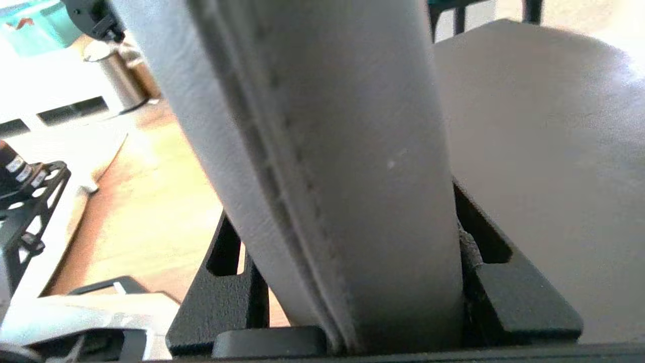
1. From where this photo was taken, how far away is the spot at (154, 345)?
54.7 cm
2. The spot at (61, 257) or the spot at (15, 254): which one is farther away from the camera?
The spot at (61, 257)
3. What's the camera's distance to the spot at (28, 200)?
54.4 cm
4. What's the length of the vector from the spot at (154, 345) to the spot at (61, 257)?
80.4 cm
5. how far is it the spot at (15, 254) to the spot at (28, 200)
10.8 cm
